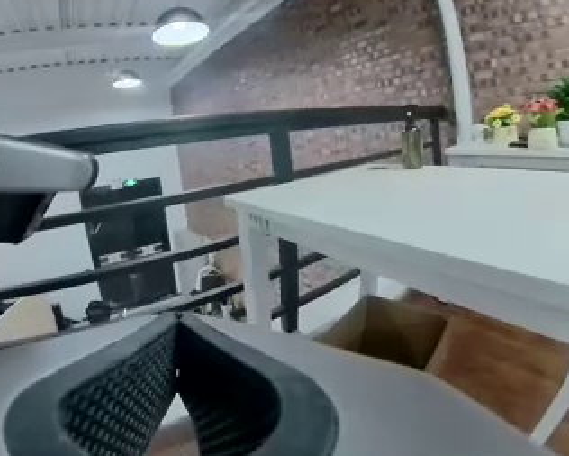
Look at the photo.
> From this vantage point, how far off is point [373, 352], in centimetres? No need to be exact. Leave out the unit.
101
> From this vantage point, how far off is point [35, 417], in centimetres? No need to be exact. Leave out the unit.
4
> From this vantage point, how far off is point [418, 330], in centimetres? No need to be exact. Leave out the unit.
90
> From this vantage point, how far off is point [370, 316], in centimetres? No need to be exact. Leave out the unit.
99
